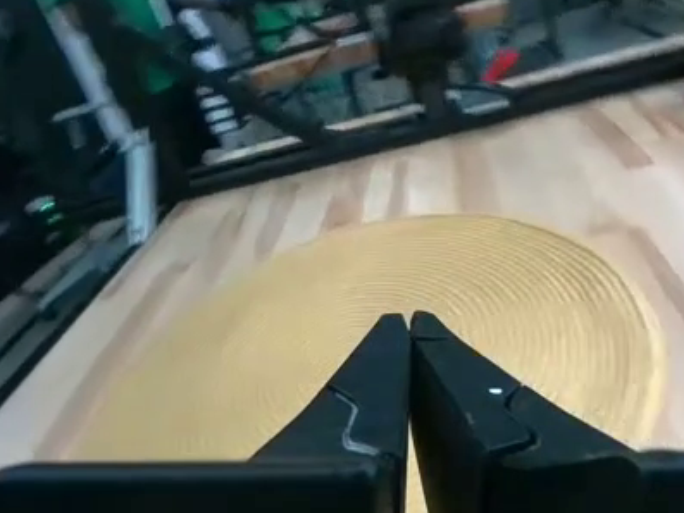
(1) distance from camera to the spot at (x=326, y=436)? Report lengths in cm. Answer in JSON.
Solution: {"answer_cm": 6}
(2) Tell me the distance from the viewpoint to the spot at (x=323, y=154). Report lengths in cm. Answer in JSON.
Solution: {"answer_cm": 71}
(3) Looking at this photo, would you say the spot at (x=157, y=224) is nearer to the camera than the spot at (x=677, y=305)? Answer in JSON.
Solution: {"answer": false}
